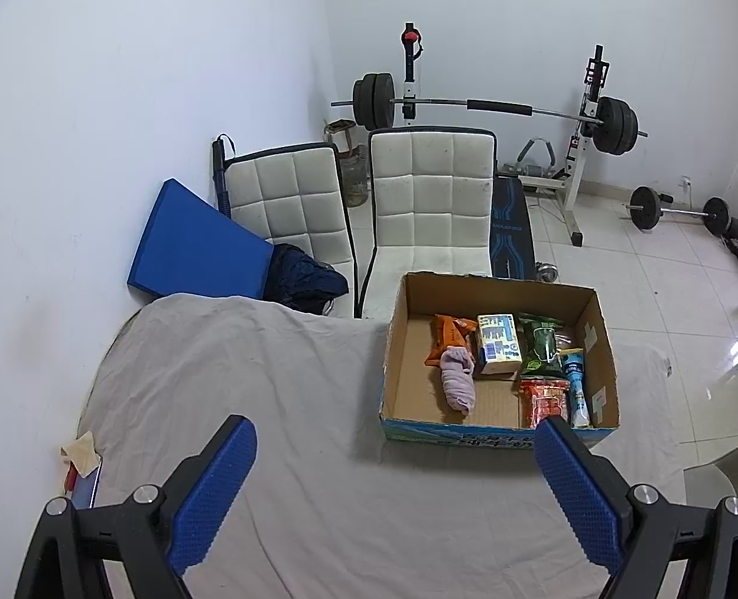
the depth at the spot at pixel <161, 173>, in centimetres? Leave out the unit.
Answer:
82.8
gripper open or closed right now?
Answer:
The grippers look open, with nothing held between the visible fingers.
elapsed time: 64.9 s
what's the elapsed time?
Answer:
64.9 s
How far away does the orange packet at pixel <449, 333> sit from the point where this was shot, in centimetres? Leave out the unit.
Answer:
59.8
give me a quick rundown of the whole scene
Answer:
A cardboard box holding several snack-style packets, a small carton and a rolled pale purple cloth sits on a covered table. Two blue-padded gripper fingers reach in from the bottom corners. Behind the table are two padded chairs, a blue panel and a barbell on a rack.
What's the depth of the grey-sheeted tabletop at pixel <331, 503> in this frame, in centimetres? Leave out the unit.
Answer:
49.5
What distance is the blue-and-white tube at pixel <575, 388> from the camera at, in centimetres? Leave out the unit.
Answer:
50.2
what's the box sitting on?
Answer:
a table covered with a grey sheet
